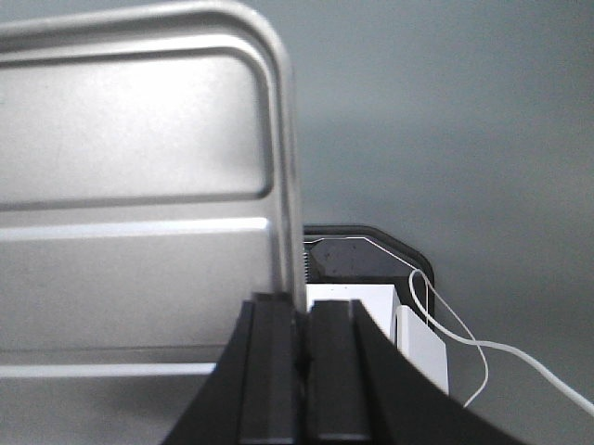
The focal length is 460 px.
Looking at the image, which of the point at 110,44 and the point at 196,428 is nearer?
the point at 196,428

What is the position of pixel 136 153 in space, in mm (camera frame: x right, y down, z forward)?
(-45, -15, 130)

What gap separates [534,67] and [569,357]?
27.15 inches

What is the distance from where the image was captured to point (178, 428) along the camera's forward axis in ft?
0.242

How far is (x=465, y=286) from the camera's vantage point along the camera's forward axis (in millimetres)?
1092

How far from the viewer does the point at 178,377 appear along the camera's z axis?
14.5 cm

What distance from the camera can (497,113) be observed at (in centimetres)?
104.2

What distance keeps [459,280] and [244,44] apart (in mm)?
1082

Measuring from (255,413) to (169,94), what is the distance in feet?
0.288

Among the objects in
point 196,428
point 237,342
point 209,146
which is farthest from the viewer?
point 209,146

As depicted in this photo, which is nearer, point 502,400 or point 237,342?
point 237,342

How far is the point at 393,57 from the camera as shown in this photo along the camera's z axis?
90.3 centimetres

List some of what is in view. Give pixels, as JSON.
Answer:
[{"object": "thin white cable", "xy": [483, 356]}, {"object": "white box", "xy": [357, 297]}]

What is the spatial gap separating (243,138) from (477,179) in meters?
0.997

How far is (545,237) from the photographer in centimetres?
91.4

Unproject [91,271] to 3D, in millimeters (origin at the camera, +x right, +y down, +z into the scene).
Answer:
(-60, 19, 134)

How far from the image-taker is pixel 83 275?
0.135 metres

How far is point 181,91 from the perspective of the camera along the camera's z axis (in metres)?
0.128
